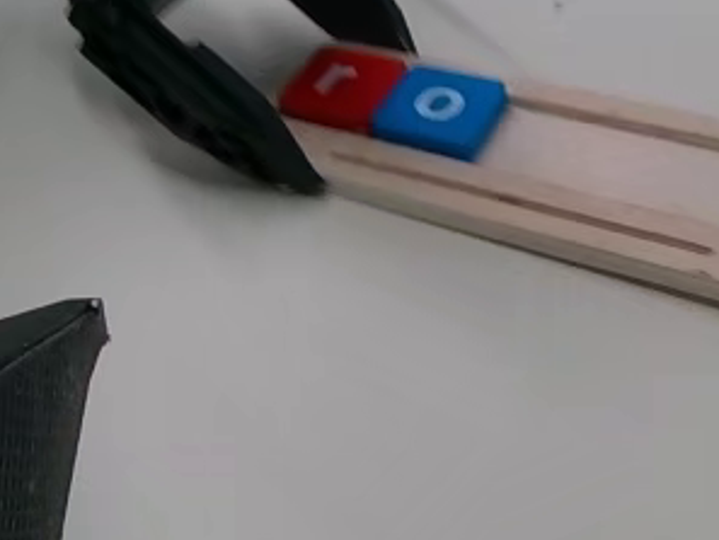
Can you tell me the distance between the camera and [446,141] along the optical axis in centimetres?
26.6

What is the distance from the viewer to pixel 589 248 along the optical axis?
238 mm

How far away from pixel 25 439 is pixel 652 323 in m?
0.193

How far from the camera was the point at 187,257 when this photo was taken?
0.899 feet

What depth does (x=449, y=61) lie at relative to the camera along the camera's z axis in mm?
317

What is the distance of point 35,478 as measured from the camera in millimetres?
80

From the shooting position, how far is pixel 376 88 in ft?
0.941

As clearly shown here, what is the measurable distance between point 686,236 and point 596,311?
0.096 feet

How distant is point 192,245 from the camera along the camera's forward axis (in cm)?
27.8

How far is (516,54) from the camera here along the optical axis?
0.315 m

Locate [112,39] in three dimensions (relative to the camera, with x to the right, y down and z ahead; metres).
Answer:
(-0.067, -0.062, 0.253)

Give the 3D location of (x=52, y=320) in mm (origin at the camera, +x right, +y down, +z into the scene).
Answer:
(-31, 5, 95)

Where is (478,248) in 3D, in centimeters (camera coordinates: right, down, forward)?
(3.3, -0.6, 26.7)

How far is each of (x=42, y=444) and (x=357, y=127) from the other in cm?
20.7

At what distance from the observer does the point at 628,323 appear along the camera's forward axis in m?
0.243
